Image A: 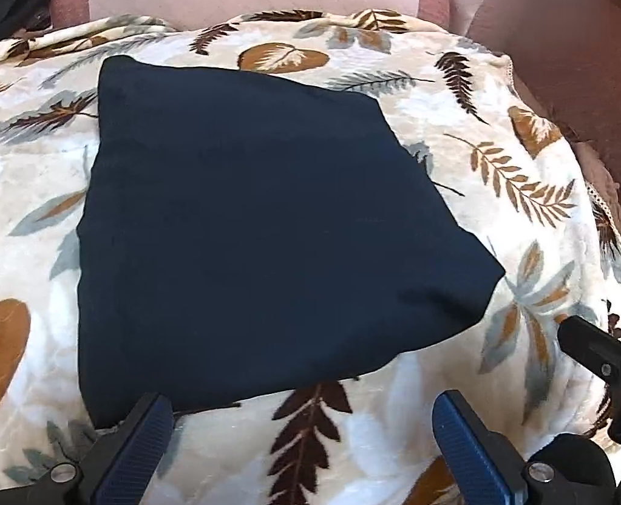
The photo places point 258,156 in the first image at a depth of 28.8cm.
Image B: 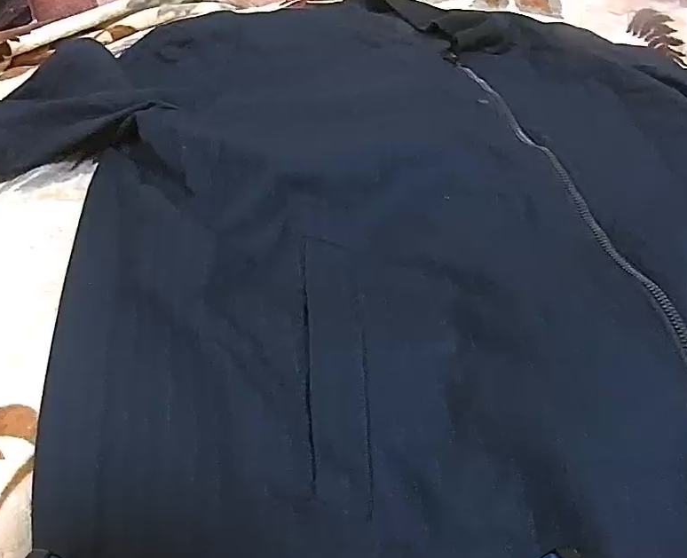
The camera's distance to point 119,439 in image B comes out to 17.3cm.
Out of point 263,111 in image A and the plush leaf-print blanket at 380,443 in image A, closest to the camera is the plush leaf-print blanket at 380,443 in image A.
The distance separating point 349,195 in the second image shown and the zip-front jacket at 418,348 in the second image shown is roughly 9.2cm.
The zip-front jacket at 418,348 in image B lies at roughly 19.7cm from the camera.
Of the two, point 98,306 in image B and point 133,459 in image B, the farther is point 98,306 in image B.
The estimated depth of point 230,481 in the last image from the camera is 16.3cm.
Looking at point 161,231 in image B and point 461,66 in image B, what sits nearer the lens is point 161,231 in image B.
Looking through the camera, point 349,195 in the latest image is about 25.8cm away.
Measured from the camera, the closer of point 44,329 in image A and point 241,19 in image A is point 44,329 in image A.
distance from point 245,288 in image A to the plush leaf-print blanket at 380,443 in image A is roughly 12.0cm
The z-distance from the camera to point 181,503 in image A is 15.4cm.
